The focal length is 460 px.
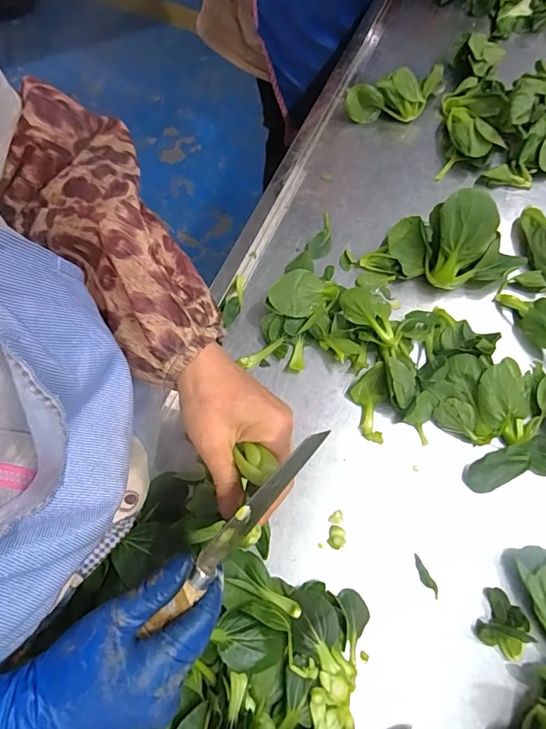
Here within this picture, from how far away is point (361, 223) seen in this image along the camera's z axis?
1.819 ft

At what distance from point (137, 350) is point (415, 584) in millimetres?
317

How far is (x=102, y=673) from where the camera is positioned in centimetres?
24.9

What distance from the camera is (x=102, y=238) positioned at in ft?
0.96

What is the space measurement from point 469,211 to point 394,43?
385mm

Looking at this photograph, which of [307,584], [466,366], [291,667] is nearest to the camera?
[291,667]

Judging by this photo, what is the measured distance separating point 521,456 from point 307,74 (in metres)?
0.68

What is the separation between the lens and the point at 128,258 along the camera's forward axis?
29.0 centimetres

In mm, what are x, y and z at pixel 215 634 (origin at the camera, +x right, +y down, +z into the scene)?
(-45, 214, 364)

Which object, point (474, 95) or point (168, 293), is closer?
point (168, 293)

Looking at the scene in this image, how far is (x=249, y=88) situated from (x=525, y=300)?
4.825 ft

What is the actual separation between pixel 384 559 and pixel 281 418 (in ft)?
0.69

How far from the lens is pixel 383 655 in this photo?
0.39 metres

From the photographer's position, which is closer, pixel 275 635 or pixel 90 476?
pixel 90 476

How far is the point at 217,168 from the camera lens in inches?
64.49

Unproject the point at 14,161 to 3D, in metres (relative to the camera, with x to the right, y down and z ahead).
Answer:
(-0.164, -0.128, 0.292)

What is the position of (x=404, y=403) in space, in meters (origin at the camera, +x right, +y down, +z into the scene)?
(0.130, 0.038, 0.454)

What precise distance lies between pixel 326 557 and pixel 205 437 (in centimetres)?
19.9

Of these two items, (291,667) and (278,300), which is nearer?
(291,667)

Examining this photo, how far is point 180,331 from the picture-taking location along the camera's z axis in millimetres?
299

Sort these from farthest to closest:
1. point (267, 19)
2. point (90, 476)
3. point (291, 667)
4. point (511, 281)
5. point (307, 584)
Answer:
point (267, 19), point (511, 281), point (307, 584), point (291, 667), point (90, 476)

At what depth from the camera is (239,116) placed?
1.67 m

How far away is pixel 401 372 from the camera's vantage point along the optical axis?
461mm
